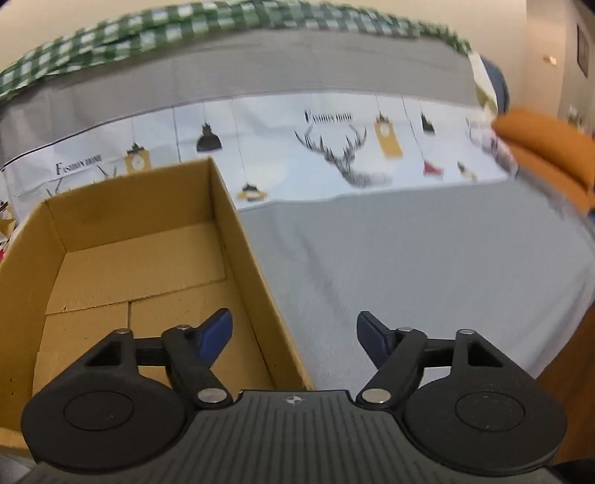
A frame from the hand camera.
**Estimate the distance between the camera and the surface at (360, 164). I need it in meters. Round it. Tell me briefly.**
0.63 m, roughly.

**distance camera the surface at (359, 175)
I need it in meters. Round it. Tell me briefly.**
0.63 m from the camera.

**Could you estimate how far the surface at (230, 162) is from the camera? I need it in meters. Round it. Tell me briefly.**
Looks like 0.56 m.

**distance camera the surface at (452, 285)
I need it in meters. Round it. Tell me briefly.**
Close to 0.41 m.

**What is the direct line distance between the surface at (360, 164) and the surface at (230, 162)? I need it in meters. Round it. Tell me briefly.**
They're about 0.31 m apart.

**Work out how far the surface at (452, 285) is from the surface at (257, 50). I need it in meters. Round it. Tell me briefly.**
It comes to 0.62 m.

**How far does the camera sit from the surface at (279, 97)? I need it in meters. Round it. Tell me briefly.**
It's 0.55 m away.

